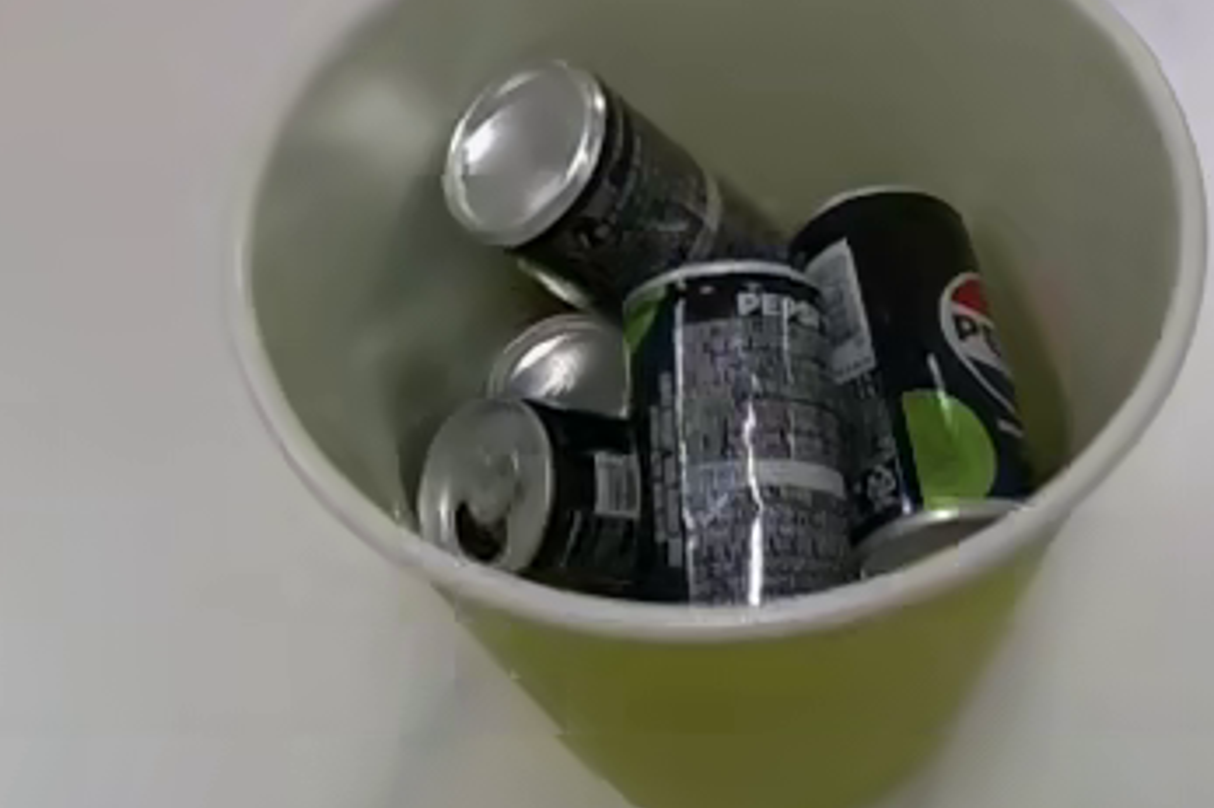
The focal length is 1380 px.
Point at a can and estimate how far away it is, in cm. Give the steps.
Pixel: (736, 407)
Opposite edges: (637, 439), (839, 427)
Apparent span = sqrt((839 - 637)**2 + (439 - 427)**2) = 202 px
Actual span ~ 4.8 cm
Distance = focal length * actual span / apparent span = 1380 * 4.8 / 202 = 32.8 cm
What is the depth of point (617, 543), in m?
0.324
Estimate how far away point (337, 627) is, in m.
0.496
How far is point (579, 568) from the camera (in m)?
0.321
